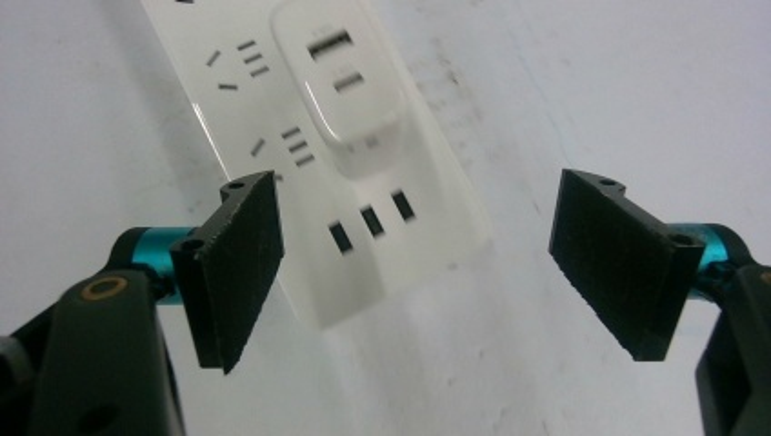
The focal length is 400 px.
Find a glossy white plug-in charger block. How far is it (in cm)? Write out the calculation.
Position in the image: (310, 104)
Edge pixels: (224, 169), (409, 76)
Span in pixels = √((409 − 224)² + (169 − 76)²) = 207 px
Real span ≈ 8.5 cm
Depth = focal length × real span ÷ span in pixels = 400 × 8.5 ÷ 207 = 16.4 cm
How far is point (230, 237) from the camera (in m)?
0.081
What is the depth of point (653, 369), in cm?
18.9
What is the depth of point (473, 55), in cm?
20.2
